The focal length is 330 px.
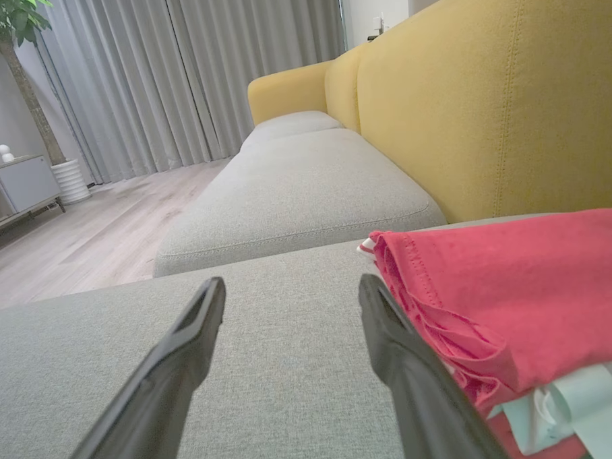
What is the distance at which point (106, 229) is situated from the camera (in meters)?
1.97

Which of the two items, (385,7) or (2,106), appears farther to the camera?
(2,106)

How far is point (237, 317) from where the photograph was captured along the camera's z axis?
0.949ft

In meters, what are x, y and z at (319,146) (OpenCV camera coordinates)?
(0.043, -0.262, 1.095)

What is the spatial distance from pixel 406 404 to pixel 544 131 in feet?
1.82

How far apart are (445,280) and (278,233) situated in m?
0.41

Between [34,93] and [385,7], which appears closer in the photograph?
[385,7]

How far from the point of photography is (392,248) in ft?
0.65

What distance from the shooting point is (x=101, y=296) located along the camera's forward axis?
15.67 inches

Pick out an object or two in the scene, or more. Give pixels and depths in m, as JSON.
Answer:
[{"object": "yellow backrest", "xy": [517, 104], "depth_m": 0.488}]

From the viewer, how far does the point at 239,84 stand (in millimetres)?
3353

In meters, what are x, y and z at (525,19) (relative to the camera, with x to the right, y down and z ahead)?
(0.284, -0.271, 0.458)

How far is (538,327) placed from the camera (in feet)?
0.54

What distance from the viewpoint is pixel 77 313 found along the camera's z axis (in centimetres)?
36.2

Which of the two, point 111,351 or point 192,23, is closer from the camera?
point 111,351

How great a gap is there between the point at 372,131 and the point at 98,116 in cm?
324.6

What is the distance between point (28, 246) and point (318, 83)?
225.7 cm

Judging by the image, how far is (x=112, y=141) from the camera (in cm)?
346.0
